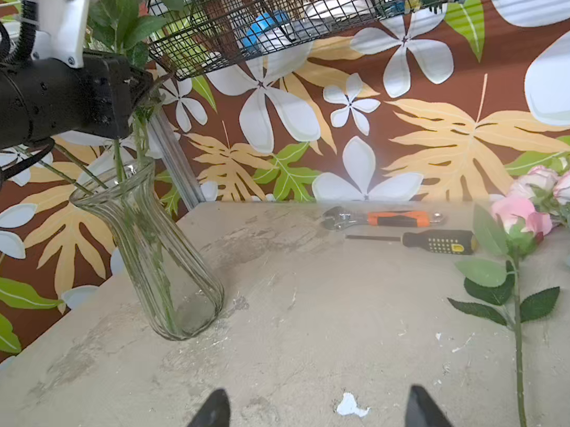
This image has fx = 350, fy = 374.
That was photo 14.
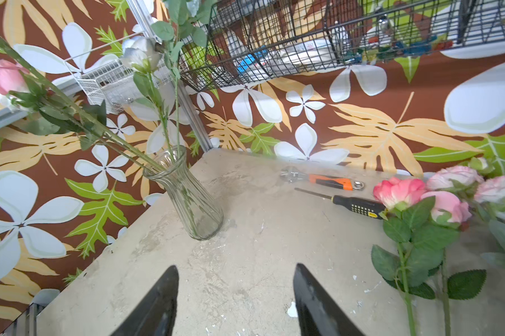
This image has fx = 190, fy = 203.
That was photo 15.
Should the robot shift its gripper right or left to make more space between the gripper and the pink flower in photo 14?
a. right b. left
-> b
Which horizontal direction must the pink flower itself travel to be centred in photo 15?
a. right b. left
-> b
